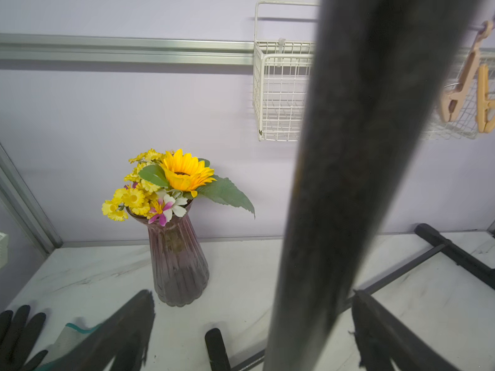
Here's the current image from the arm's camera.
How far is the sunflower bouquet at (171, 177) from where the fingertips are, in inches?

7.5in

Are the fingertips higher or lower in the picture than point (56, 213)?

lower

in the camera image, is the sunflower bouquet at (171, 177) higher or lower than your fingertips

higher

